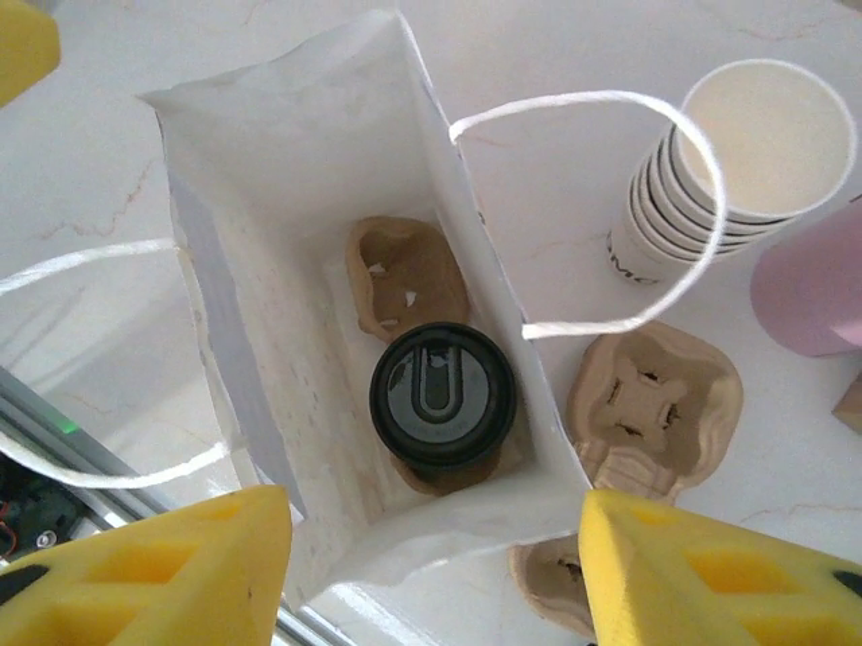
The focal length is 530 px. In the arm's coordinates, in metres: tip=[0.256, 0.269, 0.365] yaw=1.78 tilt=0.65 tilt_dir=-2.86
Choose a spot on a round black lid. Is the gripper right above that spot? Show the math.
Round black lid: pixel (445, 403)
Where the gripper would land: (453, 450)
Error right in the image ~ -0.005 m
Error up in the image ~ 0.027 m
Image right, in the arm's axes = (cos(yaw), sin(yaw)) = (cos(1.78), sin(1.78)) = (-0.208, 0.978)
Image up, in the arm's axes = (-sin(yaw), cos(yaw)) = (-0.978, -0.208)
Move = error right * image right + error up * image up = -0.005 * (-0.208, 0.978) + 0.027 * (-0.978, -0.208) = (-0.025, -0.011) m
New position = tip + move = (0.256, 0.269) + (-0.025, -0.011) = (0.231, 0.258) m
Distance to move = sqrt((-0.025)**2 + (-0.011)**2) = 0.027 m
Lined up (within 0.02 m)? 0.027 >= 0.02, so no
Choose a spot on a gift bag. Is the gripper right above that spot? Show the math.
Gift bag: pixel (303, 144)
Where the gripper would land: (453, 450)
Error right in the image ~ -0.075 m
Error up in the image ~ 0.155 m
Image right, in the arm's axes = (cos(yaw), sin(yaw)) = (cos(1.78), sin(1.78)) = (-0.208, 0.978)
Image up, in the arm's axes = (-sin(yaw), cos(yaw)) = (-0.978, -0.208)
Move = error right * image right + error up * image up = -0.075 * (-0.208, 0.978) + 0.155 * (-0.978, -0.208) = (-0.136, -0.106) m
New position = tip + move = (0.256, 0.269) + (-0.136, -0.106) = (0.120, 0.163) m
Distance to move = sqrt((-0.136)**2 + (-0.106)**2) = 0.172 m
Lined up (within 0.02 m)? 0.172 >= 0.02, so no
